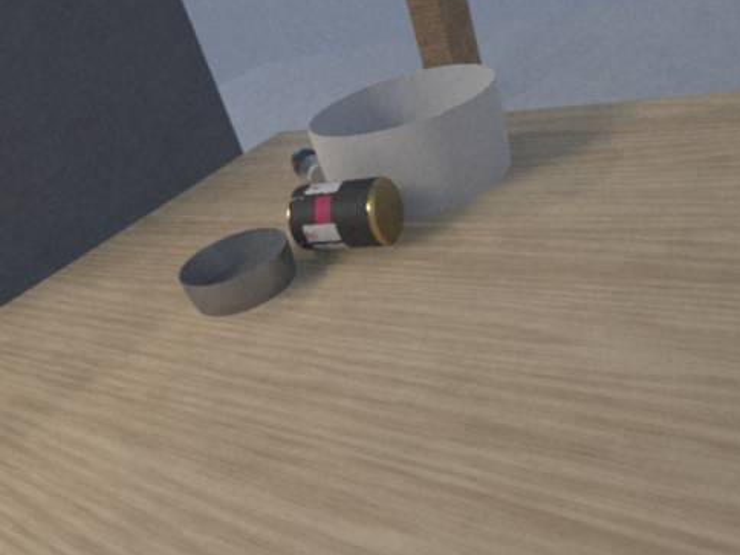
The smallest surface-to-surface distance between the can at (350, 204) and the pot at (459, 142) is 0.008 metres.
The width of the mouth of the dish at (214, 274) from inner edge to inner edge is 0.119 metres.
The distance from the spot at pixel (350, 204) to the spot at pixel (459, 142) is 0.144 metres.
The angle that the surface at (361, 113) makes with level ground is 89 degrees.
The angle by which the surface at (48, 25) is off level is 90 degrees.
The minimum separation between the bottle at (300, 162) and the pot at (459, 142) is 0.019 metres.
